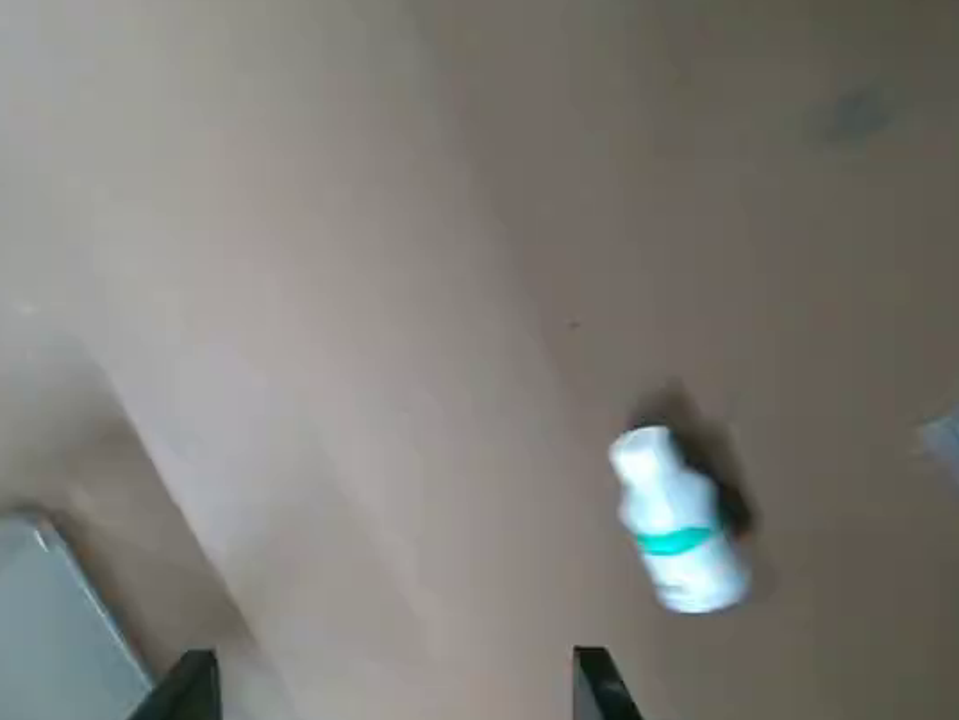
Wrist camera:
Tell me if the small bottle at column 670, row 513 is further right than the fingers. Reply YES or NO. YES
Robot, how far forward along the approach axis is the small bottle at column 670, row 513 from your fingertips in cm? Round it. 20 cm
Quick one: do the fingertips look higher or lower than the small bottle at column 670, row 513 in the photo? lower
